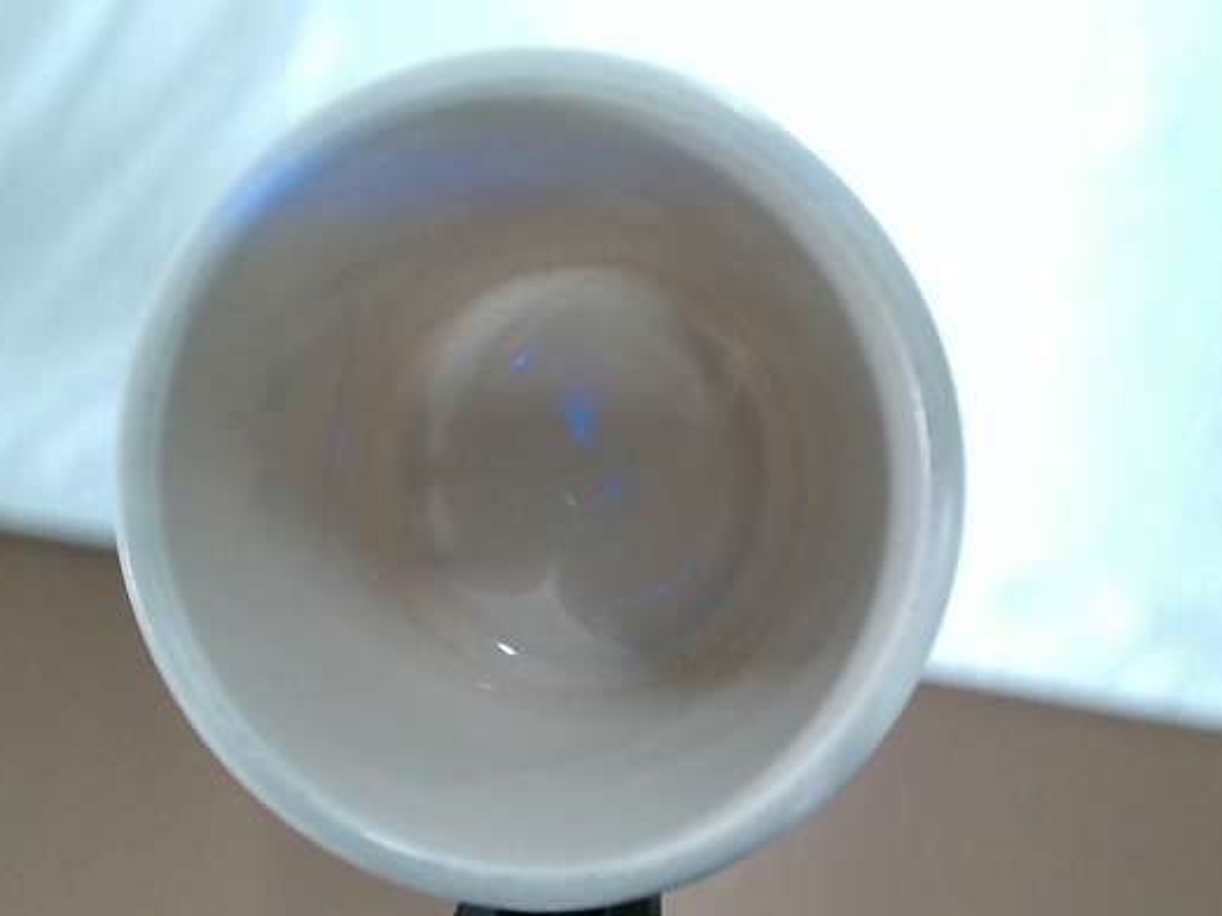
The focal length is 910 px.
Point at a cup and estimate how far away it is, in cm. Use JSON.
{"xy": [540, 491], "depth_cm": 18.8}
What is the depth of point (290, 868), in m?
0.23
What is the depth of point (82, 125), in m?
0.23
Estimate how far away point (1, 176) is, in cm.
22.6
